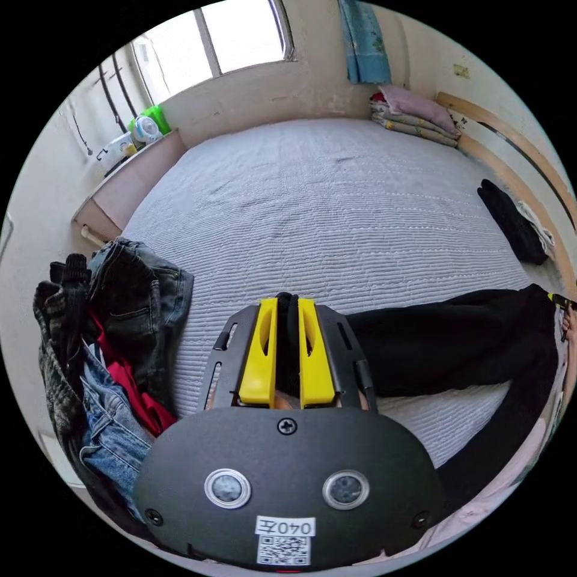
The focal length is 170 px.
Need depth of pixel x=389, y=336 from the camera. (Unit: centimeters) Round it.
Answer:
21 cm
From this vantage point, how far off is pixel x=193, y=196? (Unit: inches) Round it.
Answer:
19 in
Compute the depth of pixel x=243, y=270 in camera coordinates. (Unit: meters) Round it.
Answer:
0.31 m
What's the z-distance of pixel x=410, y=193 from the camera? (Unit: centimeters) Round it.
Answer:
36 cm
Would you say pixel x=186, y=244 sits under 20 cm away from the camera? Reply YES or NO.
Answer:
NO
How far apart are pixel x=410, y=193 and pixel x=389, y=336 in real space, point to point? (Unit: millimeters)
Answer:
430 mm
